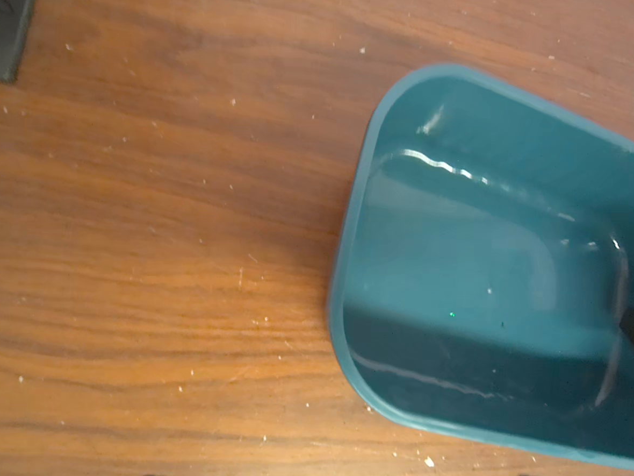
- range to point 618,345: 256 mm
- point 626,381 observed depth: 246 mm
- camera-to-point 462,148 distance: 238 mm
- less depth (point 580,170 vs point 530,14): point 580,170
